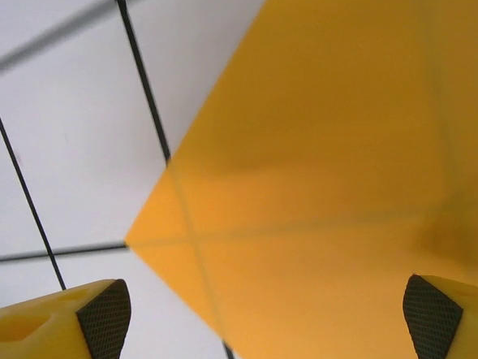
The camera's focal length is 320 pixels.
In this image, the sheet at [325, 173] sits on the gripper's right.
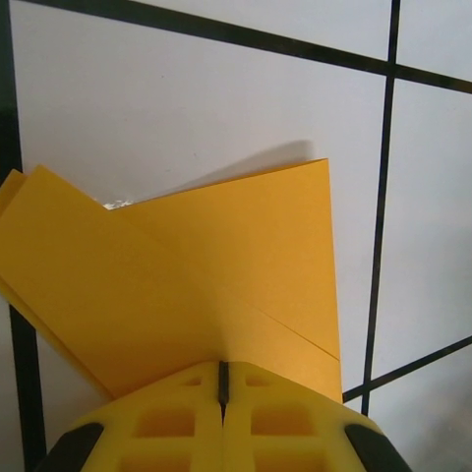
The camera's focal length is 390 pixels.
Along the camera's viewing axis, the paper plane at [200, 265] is 85 mm out.
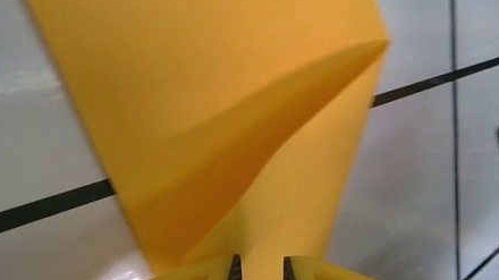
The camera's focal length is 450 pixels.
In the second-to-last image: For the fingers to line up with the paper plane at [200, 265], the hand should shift 5 mm to the left.
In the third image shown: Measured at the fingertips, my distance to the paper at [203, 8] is 63 mm.
